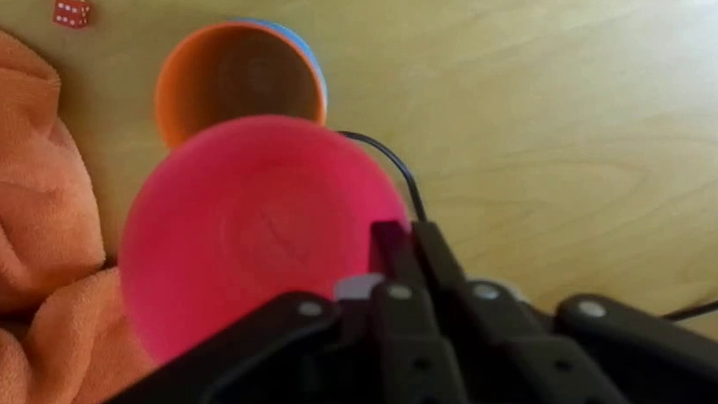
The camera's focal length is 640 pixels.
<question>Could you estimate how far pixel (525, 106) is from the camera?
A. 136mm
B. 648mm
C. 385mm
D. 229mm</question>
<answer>C</answer>
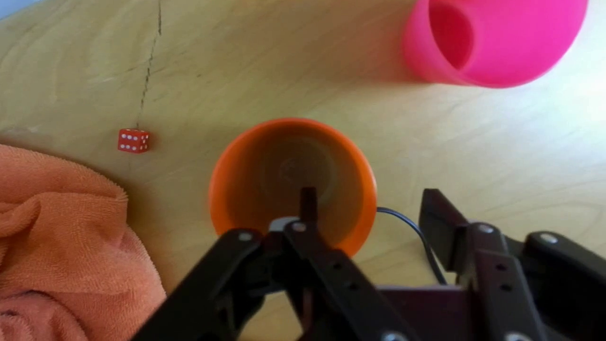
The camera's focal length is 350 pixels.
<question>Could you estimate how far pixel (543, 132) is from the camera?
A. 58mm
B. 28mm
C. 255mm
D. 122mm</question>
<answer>C</answer>
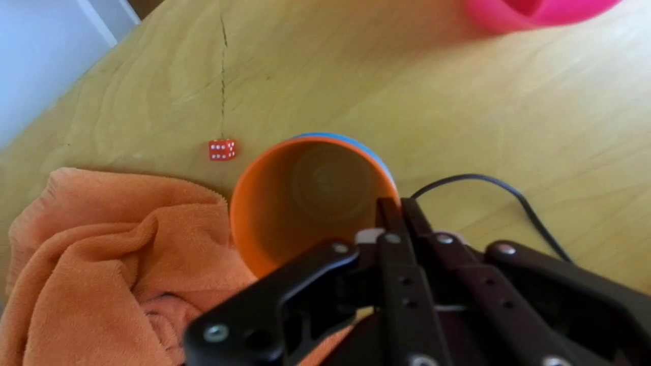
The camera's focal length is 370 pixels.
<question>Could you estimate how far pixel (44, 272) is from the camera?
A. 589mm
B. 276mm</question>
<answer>B</answer>
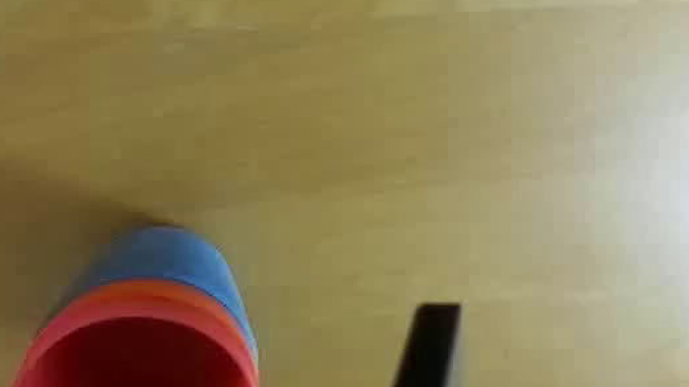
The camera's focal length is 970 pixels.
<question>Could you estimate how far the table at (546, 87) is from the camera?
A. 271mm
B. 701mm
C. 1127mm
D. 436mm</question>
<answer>D</answer>
